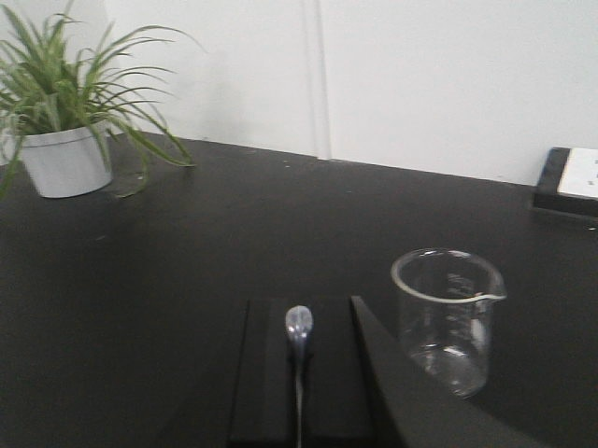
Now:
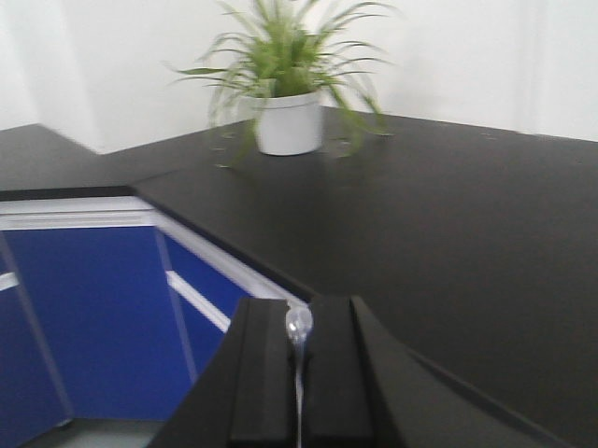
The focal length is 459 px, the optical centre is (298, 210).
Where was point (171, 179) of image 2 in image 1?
out of view
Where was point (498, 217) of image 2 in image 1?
[244, 263]
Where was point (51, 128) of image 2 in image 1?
out of view
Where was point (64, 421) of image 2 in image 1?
out of view
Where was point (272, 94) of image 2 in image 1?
[32, 130]
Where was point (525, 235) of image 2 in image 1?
[259, 284]
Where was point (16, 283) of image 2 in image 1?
out of view
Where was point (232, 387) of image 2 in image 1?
on the gripper
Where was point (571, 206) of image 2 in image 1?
[322, 243]
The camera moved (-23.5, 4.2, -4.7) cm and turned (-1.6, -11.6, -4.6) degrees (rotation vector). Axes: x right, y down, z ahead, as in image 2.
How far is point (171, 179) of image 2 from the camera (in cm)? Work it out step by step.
In image 1: out of view, so can't triangulate
Depth by eye: about 96.1 cm
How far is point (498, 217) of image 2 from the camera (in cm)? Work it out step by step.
In image 1: (244, 263)
Lens distortion: small
Corrected for the turn = (244, 263) rotated by (1.6, 11.6, 4.6) degrees = (334, 249)
Shift in x = 334 - 498 = -164 px
Pixels from centre = 334 - 298 = 36 px
Depth = (focal length * move right - pixels from centre * move ahead) / shift = (459 * (-23.5) - 36 * (-4.7)) / (-164) = (-10786.5 - (-169.2)) / (-164) = -10617.3 / (-164) = 64.7 cm
